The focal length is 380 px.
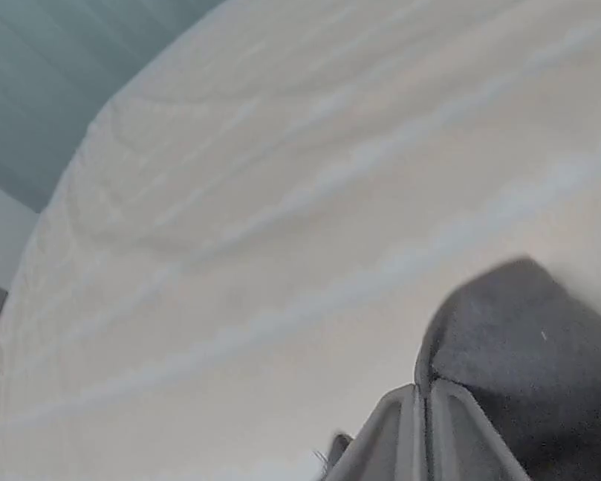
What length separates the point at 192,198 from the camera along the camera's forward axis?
1.147ft

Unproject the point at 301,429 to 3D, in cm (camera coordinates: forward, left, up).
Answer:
(16.7, 0.2, -8.3)

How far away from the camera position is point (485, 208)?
0.499 ft

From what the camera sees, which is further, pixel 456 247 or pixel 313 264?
pixel 313 264

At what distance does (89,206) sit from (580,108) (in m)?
0.667

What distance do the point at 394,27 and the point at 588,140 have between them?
206mm

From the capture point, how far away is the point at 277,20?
0.485 metres

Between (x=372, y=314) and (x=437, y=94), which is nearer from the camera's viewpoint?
(x=372, y=314)

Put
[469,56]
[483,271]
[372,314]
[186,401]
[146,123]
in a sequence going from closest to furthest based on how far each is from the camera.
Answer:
[483,271]
[372,314]
[469,56]
[186,401]
[146,123]

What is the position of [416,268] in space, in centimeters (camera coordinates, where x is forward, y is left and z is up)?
(16.3, -5.0, -1.3)

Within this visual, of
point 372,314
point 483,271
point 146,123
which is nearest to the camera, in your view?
point 483,271

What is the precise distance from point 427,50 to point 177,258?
245 mm

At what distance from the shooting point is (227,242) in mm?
274

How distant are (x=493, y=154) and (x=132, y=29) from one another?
4.994ft

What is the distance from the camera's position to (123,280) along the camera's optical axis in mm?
368

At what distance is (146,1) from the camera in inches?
47.17

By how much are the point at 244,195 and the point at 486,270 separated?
194 mm

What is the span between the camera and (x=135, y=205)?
0.447m

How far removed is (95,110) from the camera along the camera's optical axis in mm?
1608

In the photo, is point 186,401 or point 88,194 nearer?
point 186,401

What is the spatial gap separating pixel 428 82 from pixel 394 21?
0.349 feet

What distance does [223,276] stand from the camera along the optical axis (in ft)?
0.850

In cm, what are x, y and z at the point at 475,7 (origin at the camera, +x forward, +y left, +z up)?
(22.2, -11.7, 16.6)
